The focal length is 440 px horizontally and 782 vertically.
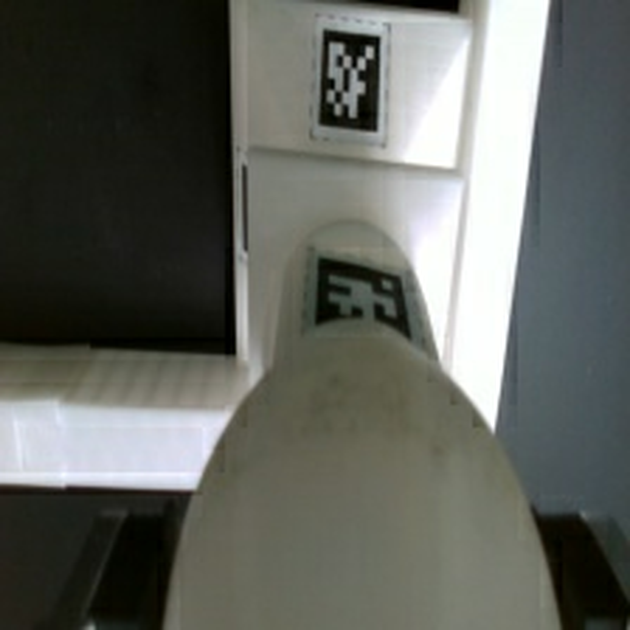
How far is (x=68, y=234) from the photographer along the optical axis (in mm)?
188

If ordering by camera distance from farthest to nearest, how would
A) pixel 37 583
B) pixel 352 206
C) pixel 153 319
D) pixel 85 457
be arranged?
pixel 37 583 → pixel 153 319 → pixel 85 457 → pixel 352 206

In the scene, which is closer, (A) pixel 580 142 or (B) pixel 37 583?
(A) pixel 580 142

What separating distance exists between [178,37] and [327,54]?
0.192 ft

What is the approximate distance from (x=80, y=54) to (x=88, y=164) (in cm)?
2.4

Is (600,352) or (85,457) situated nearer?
(85,457)

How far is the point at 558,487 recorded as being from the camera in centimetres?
22.3

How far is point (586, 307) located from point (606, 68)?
0.195 ft

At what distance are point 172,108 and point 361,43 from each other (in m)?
0.077

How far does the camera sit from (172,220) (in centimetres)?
18.9

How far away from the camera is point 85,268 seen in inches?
7.54

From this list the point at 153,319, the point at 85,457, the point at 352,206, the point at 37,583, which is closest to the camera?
the point at 352,206

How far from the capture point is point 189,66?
0.176 meters

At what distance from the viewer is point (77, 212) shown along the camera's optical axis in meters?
0.187

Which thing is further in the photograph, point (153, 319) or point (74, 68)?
point (153, 319)

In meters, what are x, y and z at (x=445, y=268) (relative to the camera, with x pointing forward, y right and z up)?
(0.147, 0.042, 0.008)

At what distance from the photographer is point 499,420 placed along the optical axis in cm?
21.4

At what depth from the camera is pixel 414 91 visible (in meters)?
0.173

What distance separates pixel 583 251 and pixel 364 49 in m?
0.113

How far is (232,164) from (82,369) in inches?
3.10

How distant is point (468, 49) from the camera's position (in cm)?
16.9

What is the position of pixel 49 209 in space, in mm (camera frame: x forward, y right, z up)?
(186, -113, 24)

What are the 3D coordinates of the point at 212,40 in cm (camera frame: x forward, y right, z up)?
(17.5, -4.2, 6.0)
